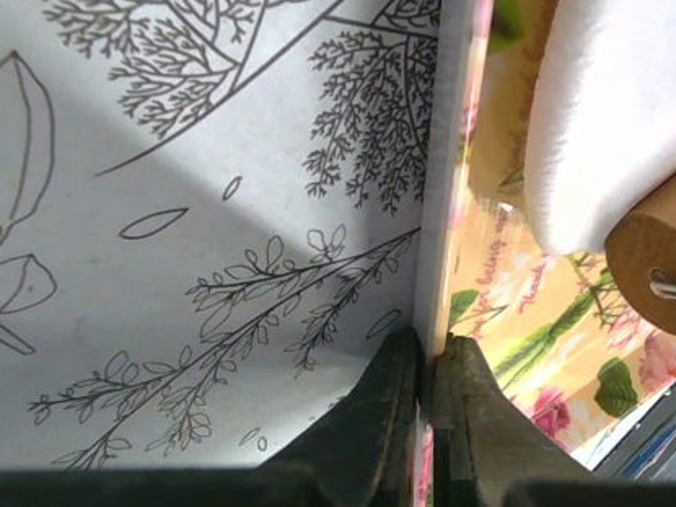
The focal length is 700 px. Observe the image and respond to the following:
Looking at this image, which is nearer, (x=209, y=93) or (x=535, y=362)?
(x=209, y=93)

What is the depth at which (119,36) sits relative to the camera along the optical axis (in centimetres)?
7.9

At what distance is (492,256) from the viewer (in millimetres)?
139

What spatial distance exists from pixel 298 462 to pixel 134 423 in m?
0.046

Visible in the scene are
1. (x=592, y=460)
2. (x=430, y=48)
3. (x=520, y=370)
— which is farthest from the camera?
(x=592, y=460)

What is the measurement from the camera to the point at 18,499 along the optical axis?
0.035 m

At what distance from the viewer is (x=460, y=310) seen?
0.143 meters

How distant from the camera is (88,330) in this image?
101 millimetres

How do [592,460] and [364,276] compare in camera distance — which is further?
[592,460]

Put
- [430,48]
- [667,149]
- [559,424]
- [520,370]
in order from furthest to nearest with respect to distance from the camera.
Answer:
1. [559,424]
2. [520,370]
3. [667,149]
4. [430,48]

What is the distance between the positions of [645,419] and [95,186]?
314 millimetres

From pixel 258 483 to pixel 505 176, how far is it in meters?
0.099

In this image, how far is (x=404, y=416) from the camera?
0.095m

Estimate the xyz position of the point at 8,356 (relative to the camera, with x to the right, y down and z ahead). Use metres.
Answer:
(-0.042, 0.013, 0.097)

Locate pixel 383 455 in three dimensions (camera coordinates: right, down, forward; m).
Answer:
(0.006, 0.024, 0.082)

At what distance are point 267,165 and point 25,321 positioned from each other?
0.037 m

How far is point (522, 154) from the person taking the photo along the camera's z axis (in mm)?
120

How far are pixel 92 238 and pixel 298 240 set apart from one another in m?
0.032

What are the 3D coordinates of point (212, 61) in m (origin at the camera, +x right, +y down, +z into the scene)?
(-0.014, -0.023, 0.087)

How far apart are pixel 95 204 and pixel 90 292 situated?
0.014 m

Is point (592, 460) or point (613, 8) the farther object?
point (592, 460)

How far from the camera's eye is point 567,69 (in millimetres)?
97

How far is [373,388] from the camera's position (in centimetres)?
10.7
